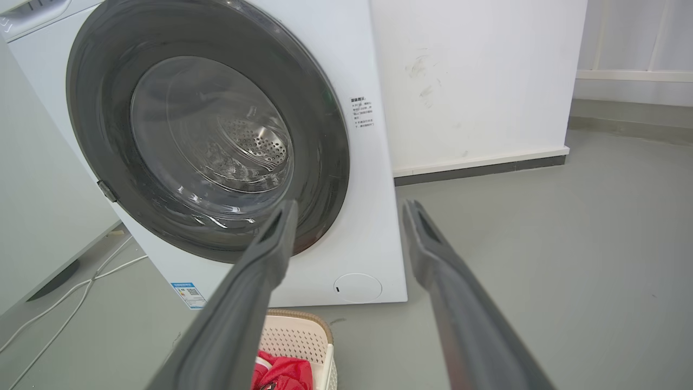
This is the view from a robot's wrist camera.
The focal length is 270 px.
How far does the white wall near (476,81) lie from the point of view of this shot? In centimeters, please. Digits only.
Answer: 93.3
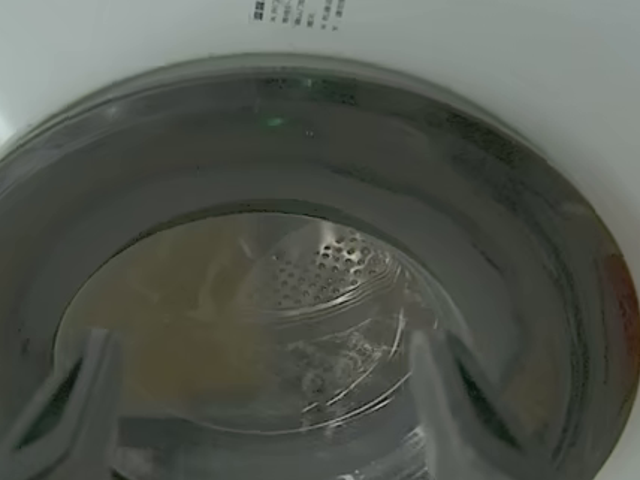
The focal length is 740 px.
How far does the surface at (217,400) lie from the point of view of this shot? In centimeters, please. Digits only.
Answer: 60.0
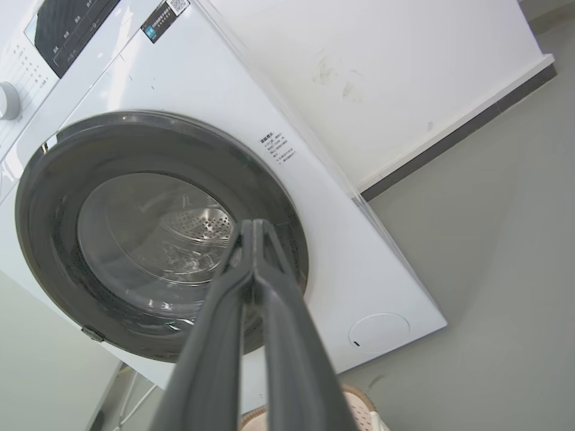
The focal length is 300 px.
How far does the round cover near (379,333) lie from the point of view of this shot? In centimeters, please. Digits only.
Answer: 60.3
